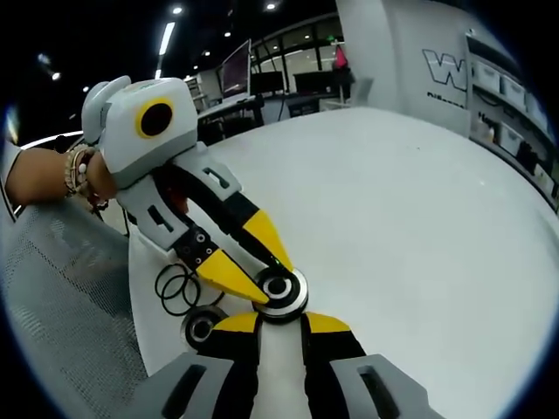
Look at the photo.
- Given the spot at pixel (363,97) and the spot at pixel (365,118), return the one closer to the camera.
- the spot at pixel (365,118)
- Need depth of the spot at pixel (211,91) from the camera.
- 12.8 ft
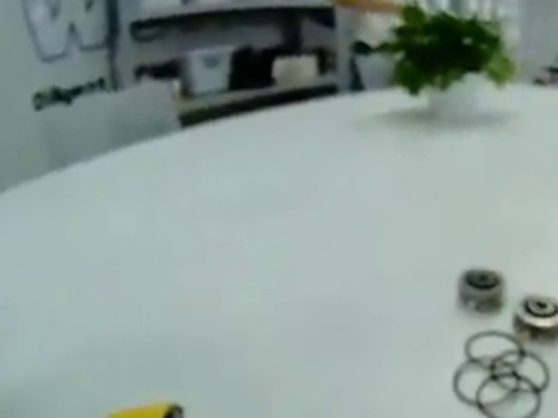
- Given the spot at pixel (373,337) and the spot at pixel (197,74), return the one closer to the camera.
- the spot at pixel (373,337)
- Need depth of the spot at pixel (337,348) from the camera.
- 0.9 ft
